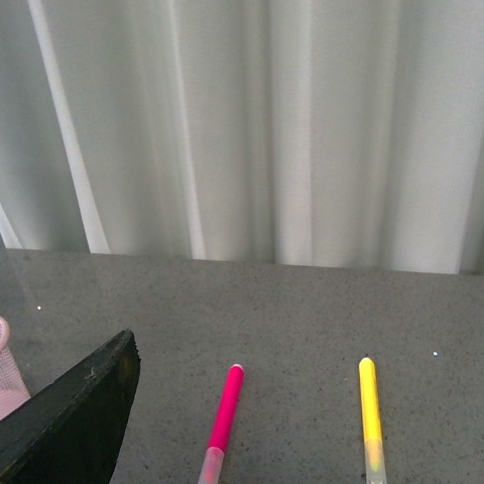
How much more forward travel do the fingers need to be level with the yellow marker?
A. 0.095 meters B. 0.200 meters C. 0.138 meters D. 0.289 meters
Answer: B
How much more forward travel do the fingers need to be level with the pink pen?
A. 0.054 meters B. 0.100 meters C. 0.185 meters
Answer: C
how much do we translate the arm in the plane perpendicular to the gripper's axis to target the yellow marker
A. 0.079 meters right; 0.286 meters down B. 0.079 meters left; 0.286 meters up C. 0.079 meters left; 0.286 meters down D. 0.079 meters right; 0.286 meters up
Answer: A
how much do we translate the arm in the plane perpendicular to the gripper's axis to target the pink pen
A. 0.063 meters left; 0.285 meters up B. 0.063 meters left; 0.285 meters down C. 0.063 meters right; 0.285 meters up D. 0.063 meters right; 0.285 meters down
Answer: B
